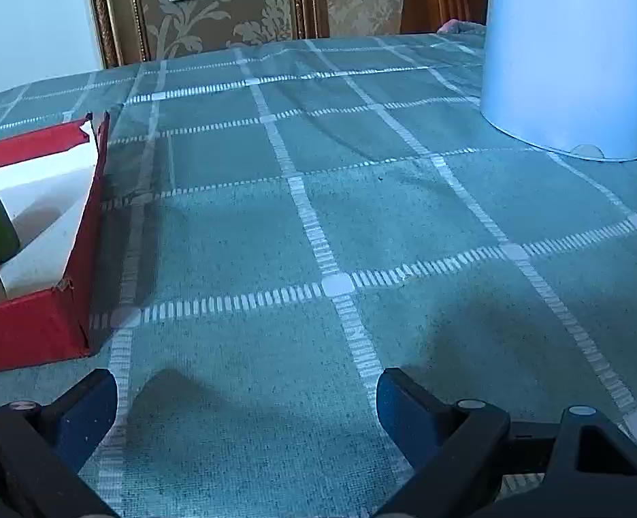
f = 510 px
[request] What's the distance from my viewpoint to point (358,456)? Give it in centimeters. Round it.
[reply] about 15 cm
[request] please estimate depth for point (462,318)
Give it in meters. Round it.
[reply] about 0.19 m
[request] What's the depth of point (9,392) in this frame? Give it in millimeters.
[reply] about 163 mm
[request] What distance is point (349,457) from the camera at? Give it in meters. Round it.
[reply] about 0.15 m
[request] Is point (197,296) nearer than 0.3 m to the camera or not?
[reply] yes
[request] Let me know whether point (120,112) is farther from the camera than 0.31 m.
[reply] yes
